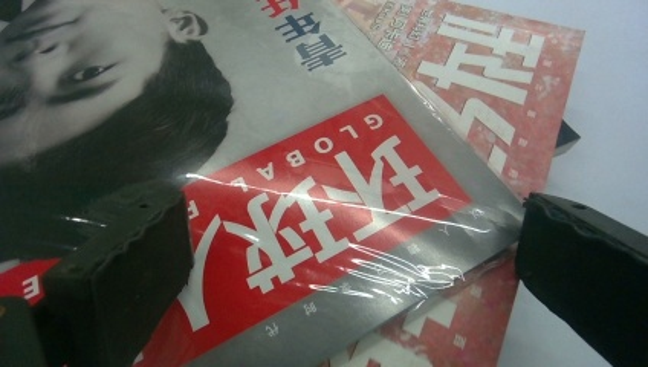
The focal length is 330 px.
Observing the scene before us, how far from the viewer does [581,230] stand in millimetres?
67

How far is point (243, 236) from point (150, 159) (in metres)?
0.041

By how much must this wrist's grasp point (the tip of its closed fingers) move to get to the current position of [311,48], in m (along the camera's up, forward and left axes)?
(0.060, 0.013, 0.013)

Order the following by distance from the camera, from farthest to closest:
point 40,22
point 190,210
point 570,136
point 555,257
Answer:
point 40,22, point 570,136, point 190,210, point 555,257

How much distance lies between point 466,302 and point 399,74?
0.247ft

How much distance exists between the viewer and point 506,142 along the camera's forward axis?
0.113 metres

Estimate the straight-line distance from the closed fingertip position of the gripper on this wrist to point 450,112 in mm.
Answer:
50

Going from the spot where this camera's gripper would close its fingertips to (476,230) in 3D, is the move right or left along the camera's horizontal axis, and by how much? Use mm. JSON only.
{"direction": "right", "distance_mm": 32}

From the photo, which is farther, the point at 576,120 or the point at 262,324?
the point at 576,120

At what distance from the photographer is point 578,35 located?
0.438 feet

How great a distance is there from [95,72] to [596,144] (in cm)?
21.4

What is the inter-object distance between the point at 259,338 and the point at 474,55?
12.8 centimetres

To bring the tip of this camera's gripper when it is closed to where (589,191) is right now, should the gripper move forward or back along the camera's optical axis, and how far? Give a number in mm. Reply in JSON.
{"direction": "forward", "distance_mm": 24}

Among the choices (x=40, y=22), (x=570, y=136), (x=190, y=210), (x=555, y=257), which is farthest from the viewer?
(x=40, y=22)

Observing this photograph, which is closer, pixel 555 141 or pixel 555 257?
pixel 555 257

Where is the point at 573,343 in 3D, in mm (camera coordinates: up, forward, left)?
(-54, 111, -85)

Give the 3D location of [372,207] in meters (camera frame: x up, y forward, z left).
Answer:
(-0.006, 0.092, -0.014)

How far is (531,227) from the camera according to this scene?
3.05 inches

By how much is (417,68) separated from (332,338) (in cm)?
10.4

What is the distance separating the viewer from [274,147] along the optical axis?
10.2cm

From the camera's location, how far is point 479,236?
87mm

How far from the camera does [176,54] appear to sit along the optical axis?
0.427ft

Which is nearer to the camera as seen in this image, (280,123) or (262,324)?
(262,324)

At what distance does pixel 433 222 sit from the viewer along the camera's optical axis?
0.089 metres

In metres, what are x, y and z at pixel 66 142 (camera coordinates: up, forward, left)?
(0.014, 0.110, 0.085)

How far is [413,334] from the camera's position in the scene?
89 millimetres
